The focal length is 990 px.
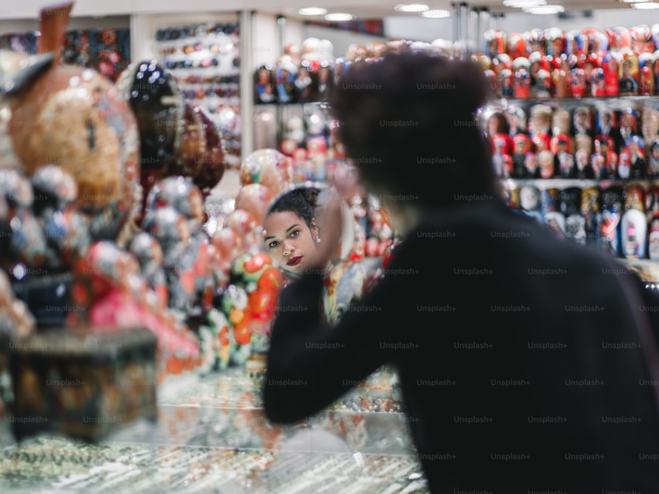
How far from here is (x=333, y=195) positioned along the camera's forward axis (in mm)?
1280

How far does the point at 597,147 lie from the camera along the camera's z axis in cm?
529

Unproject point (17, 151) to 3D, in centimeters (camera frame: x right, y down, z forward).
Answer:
(-41, -13, 132)

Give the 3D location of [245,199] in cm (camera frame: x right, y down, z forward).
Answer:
(-16, -9, 195)

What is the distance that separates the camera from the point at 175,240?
5.11 feet

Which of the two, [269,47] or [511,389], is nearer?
[511,389]

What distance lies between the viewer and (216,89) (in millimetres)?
5392

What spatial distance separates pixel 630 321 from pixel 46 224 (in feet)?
2.50

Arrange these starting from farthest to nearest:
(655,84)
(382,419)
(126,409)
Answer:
(655,84) > (382,419) > (126,409)

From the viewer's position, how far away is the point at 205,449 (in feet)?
5.56

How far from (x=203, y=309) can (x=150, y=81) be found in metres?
0.38

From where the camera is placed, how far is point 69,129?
1345 millimetres

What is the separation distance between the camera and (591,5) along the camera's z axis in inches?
206

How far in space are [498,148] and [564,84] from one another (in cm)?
48

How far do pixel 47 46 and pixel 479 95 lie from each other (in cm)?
63

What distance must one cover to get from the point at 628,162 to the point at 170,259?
4140 mm

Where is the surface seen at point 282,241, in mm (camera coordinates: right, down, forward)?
(-88, -11, 1879)

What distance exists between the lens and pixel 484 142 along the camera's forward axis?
46.9 inches

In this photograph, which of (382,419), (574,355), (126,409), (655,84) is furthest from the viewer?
(655,84)

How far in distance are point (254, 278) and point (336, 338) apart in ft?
2.32

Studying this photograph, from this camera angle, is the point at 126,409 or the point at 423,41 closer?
the point at 126,409

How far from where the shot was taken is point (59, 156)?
1.34 meters

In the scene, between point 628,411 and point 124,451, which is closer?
point 628,411
